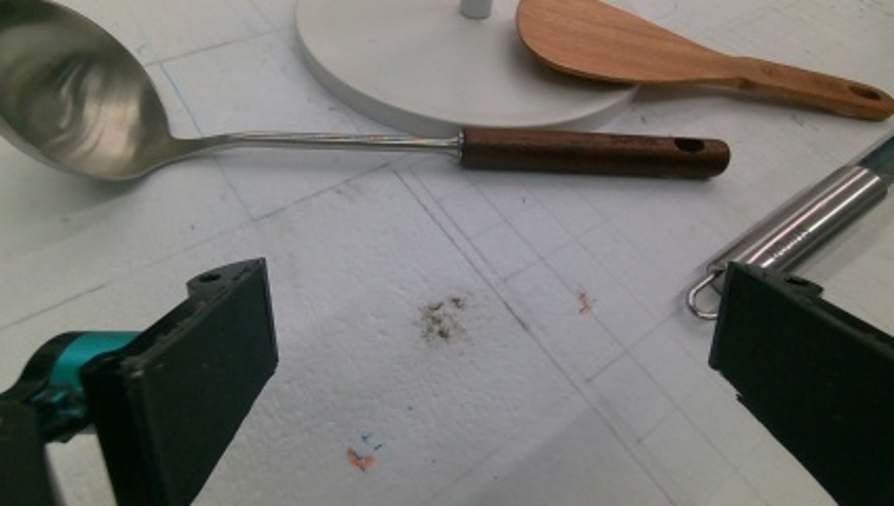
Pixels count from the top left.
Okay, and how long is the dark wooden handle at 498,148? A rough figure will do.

124 millimeters.

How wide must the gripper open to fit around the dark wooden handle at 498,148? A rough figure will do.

18 millimeters.

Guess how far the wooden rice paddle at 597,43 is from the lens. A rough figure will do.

244 millimeters.

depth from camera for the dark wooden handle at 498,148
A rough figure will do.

203 millimeters.

